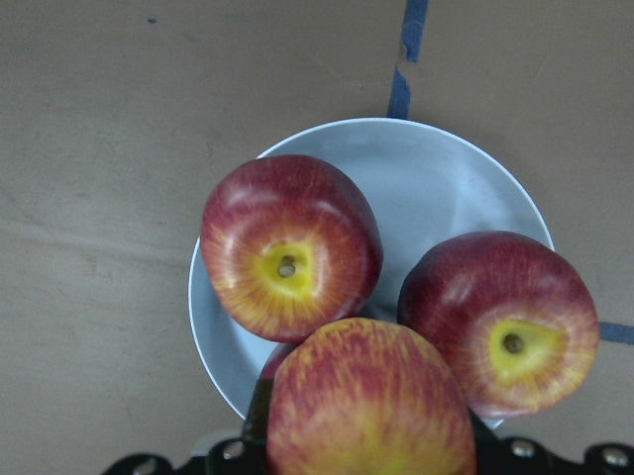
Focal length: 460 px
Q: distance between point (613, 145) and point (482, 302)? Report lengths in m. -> 0.118 m.
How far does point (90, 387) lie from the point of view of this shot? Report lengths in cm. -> 27.2 cm.
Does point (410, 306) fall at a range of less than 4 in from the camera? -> No.
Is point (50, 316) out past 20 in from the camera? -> No.
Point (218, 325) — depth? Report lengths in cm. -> 24.5 cm.
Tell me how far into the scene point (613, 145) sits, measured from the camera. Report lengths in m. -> 0.223 m.
